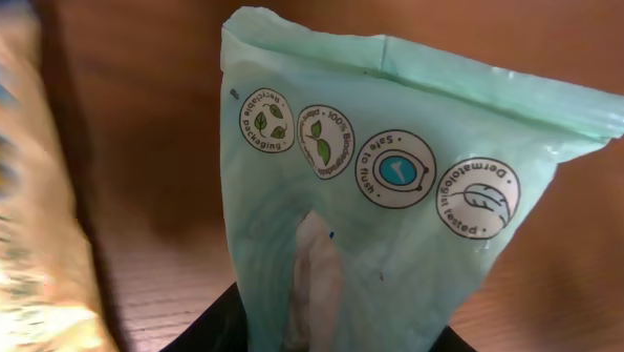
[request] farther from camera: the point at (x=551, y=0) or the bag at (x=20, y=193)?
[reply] The point at (x=551, y=0)
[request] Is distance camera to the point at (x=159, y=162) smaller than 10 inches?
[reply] Yes
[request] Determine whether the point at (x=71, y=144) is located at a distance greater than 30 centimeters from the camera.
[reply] No
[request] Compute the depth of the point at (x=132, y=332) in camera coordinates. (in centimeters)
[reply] About 14.8 centimeters
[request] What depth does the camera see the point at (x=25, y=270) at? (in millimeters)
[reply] About 108 millimeters
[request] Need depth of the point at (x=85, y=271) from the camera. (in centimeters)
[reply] About 12.6 centimeters
